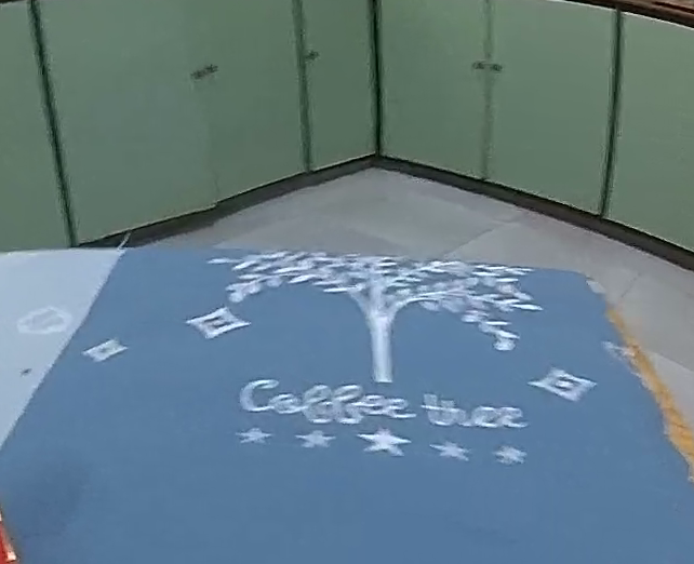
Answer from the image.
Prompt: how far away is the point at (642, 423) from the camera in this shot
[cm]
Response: 31 cm

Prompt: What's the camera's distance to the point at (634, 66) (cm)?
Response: 190 cm

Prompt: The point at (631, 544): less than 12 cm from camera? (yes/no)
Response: no

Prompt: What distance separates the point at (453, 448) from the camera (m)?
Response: 0.28 m

